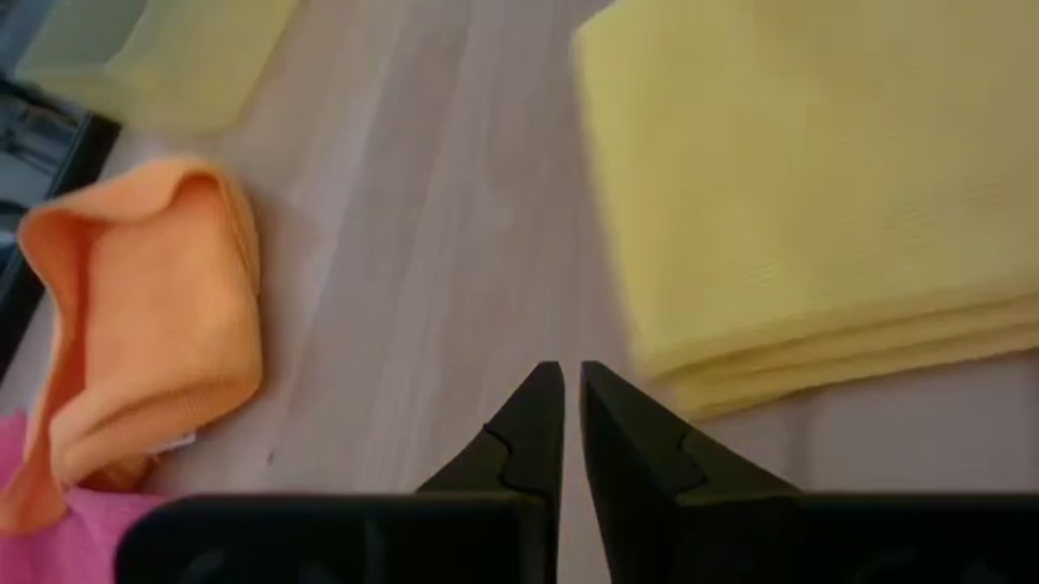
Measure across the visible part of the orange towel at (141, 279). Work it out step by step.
Actual size ≈ 15.9 cm
Edges: (127, 489), (149, 165)
Size in pixels = sqrt((149 - 127)^2 + (489 - 165)^2) = 325 px
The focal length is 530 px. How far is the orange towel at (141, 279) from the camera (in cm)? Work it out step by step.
Distance = focal length * actual size / size in pixels = 530 * 15.9 / 325 = 25.9 cm
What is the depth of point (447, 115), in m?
0.234
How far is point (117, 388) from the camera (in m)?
0.223
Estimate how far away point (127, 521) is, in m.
0.221
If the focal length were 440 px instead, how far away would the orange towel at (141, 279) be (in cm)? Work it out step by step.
Distance = focal length * actual size / size in pixels = 440 * 15.9 / 325 = 21.5 cm
